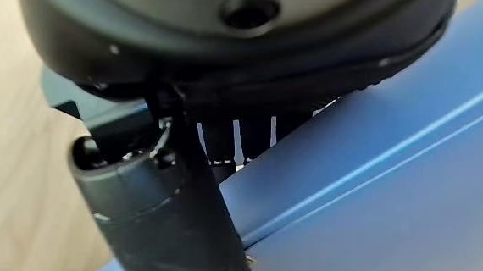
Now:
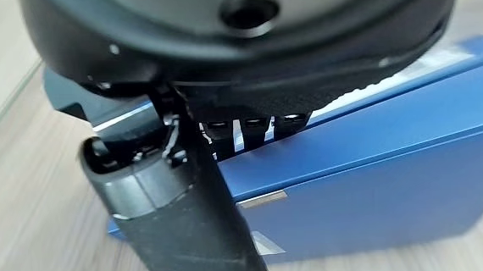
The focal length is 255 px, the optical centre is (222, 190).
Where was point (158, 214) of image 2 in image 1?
moved
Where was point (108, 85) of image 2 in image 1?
on the gripper
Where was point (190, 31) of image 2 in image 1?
moved
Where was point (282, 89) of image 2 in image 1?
on the gripper
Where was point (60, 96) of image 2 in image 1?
on the gripper
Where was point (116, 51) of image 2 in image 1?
on the gripper
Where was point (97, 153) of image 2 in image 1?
on the gripper
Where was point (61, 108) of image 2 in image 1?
on the gripper
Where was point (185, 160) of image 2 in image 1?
on the gripper
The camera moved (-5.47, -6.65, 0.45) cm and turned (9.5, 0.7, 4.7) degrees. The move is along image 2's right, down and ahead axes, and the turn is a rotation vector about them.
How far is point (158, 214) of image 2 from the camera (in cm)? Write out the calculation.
In image 1: it moved, so can't triangulate
Estimated depth ≈ 6.0 cm
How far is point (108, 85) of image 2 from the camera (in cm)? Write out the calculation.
In image 1: it moves with the camera, so can't triangulate
Estimated depth ≈ 5.7 cm
